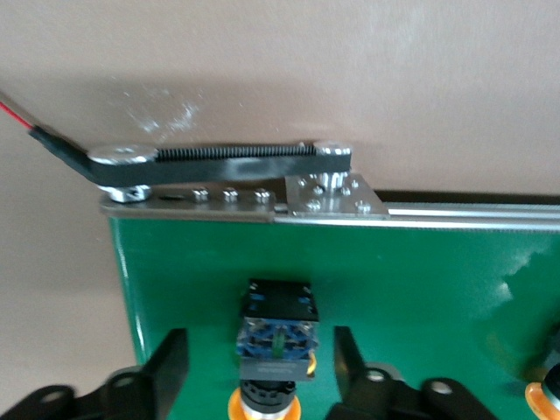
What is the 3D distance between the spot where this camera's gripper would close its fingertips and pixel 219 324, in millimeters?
31

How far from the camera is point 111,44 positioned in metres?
0.185

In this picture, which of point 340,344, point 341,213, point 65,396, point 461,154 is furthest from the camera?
point 461,154

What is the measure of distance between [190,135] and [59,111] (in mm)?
76

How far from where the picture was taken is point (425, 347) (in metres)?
0.195

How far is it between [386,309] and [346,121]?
0.113m

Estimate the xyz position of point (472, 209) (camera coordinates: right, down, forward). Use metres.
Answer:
(0.104, -0.002, 0.184)

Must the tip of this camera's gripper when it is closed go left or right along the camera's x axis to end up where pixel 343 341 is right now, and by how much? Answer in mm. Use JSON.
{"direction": "right", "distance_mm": 35}

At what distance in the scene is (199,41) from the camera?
0.610 feet

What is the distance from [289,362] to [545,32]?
9.02 inches

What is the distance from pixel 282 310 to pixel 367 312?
0.053 metres

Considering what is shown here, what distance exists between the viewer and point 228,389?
0.673ft

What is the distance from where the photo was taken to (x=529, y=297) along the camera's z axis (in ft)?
0.604

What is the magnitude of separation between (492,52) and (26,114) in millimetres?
275

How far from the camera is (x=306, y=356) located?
0.522ft

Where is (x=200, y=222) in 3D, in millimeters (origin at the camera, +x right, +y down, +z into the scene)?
(-38, 4, 158)

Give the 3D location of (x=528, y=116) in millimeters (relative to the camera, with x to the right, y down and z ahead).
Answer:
(155, -61, 212)

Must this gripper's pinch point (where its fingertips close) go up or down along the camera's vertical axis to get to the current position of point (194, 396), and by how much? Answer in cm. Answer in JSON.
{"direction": "down", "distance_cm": 5.1}

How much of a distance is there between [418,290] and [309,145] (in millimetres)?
98

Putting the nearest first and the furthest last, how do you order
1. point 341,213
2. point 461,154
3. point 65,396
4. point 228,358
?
point 65,396 → point 341,213 → point 228,358 → point 461,154

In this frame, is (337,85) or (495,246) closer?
(495,246)

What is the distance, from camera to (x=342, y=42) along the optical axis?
7.46 inches

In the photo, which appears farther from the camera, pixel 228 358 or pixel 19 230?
pixel 19 230

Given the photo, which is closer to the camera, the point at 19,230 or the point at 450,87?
the point at 450,87

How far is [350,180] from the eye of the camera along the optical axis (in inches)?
8.05

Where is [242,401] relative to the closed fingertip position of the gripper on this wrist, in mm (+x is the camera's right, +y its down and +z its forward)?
(-11, 38, 16)

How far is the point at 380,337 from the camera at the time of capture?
0.625 ft
